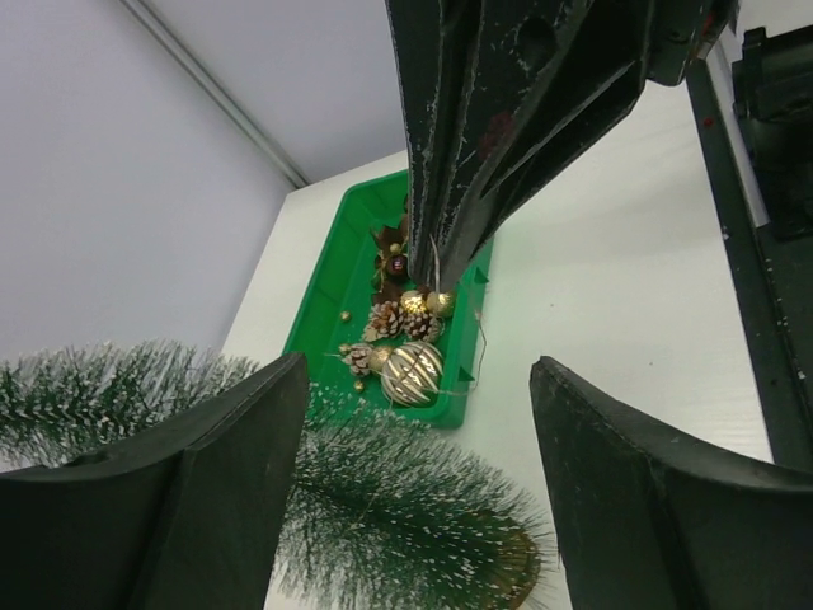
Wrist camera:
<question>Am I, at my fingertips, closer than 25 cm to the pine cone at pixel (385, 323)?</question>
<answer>No</answer>
